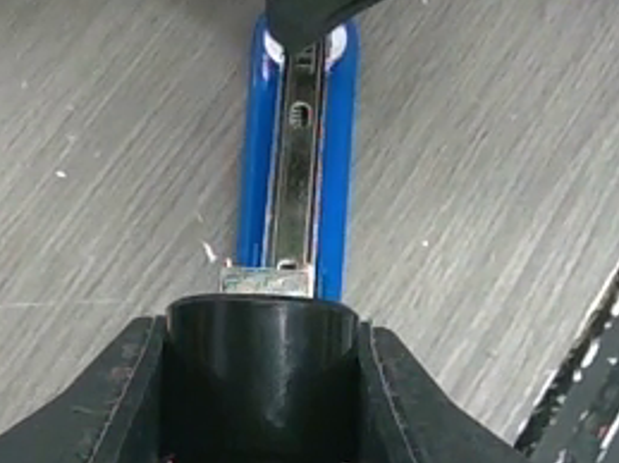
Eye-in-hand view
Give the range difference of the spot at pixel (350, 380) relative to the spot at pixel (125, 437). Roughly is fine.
Just about 30 mm.
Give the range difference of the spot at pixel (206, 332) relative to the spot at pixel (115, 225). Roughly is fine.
Just about -182 mm.
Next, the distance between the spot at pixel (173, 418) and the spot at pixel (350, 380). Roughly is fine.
25 mm or so.
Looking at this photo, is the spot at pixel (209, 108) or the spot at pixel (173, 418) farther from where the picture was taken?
I'd go with the spot at pixel (209, 108).
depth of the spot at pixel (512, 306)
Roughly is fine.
It's about 310 mm away.
